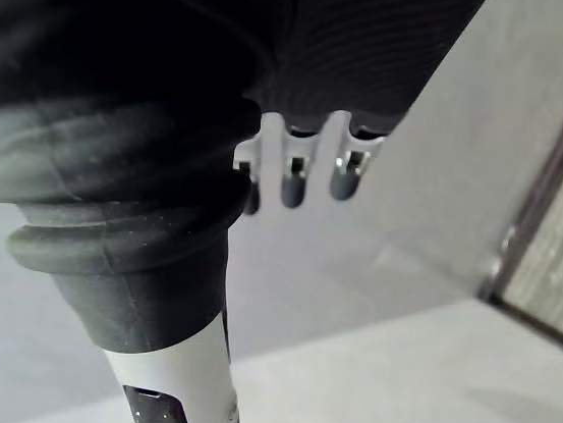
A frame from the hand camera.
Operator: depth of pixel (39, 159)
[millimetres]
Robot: 45 mm
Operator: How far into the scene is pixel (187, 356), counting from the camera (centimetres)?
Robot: 7.2 cm
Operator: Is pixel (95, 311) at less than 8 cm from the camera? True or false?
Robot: true
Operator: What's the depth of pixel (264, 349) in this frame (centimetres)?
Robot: 46.7 cm
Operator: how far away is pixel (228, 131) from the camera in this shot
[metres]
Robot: 0.058 m
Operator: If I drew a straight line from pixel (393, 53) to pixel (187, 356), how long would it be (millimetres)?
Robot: 83 mm
